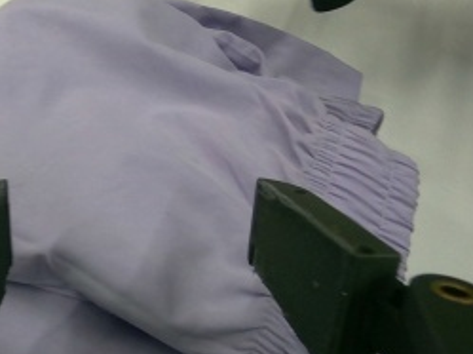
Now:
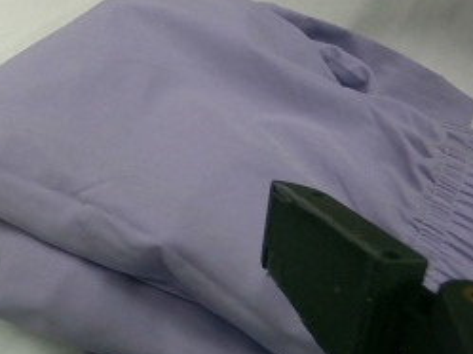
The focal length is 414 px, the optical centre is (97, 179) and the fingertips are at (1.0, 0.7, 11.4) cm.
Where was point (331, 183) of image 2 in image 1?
[219, 168]
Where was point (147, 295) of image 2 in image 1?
[42, 301]
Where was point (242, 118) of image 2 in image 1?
[137, 113]
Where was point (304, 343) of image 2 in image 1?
[190, 331]
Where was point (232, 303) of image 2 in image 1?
[117, 300]
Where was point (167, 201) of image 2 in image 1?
[55, 207]
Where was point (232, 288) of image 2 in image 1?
[116, 285]
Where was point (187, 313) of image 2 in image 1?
[81, 313]
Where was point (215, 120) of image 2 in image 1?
[110, 118]
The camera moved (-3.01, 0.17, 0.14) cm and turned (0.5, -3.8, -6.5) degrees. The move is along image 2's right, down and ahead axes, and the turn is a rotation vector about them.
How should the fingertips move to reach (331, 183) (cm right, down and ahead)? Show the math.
Same point in image 1: (219, 168)
Lens distortion: small
With the camera's turn undone = (219, 168) rotated by (-0.5, 3.8, 6.5) degrees = (250, 187)
Shift in x = 250 - 331 = -81 px
Pixels from centre = 250 - 97 = 153 px
Depth = (focal length * move right - pixels from centre * move ahead) / shift = (414 * (-3.01) - 153 * 0.14) / (-81) = (-1246.14 - 21.42) / (-81) = -1267.56 / (-81) = 15.6 cm
Right of the camera = (x - centre x) * depth / focal length = (331 - 97) * 15.6 / 414 = 8.8 cm
Down from the camera = (y - centre y) * depth / focal length = (183 - 179) * 15.6 / 414 = 0.2 cm
From the fingertips = (right, down, depth) - fingertips = (8.8, 0.2, 15.6) - (1.0, 0.7, 11.4) = (7.8, -0.5, 4.2) cm
Between the fingers? no
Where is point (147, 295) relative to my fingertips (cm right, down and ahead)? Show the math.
Same point in image 1: (42, 301)
Lens distortion: small
With the camera's turn undone = (42, 301) rotated by (-0.5, 3.8, 6.5) degrees = (56, 299)
Shift in x = 56 - 147 = -91 px
Pixels from centre = 56 - 97 = -41 px
Depth = (focal length * move right - pixels from centre * move ahead) / shift = (414 * (-3.01) - (-41) * 0.14) / (-91) = (-1246.14 - (-5.74)) / (-91) = -1240.4 / (-91) = 13.6 cm
Right of the camera = (x - centre x) * depth / focal length = (147 - 97) * 13.6 / 414 = 1.6 cm
Down from the camera = (y - centre y) * depth / focal length = (295 - 179) * 13.6 / 414 = 3.8 cm
From the fingertips = (right, down, depth) - fingertips = (1.6, 3.8, 13.6) - (1.0, 0.7, 11.4) = (0.6, 3.1, 2.2) cm
Between the fingers? no
